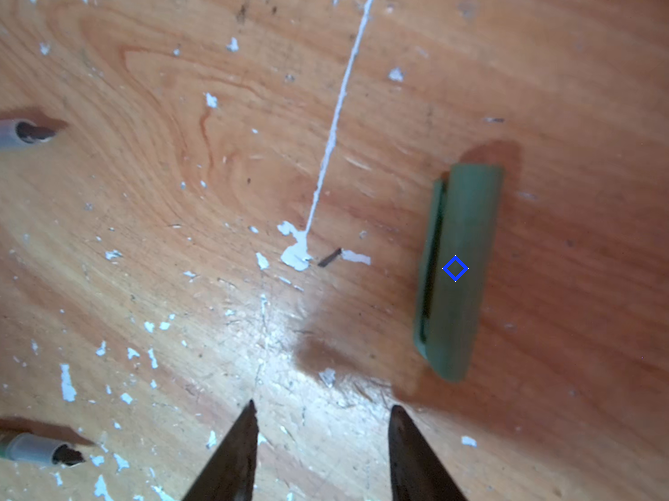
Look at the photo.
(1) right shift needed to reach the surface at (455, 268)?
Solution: yes
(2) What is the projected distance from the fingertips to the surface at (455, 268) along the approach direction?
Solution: 0.012 m
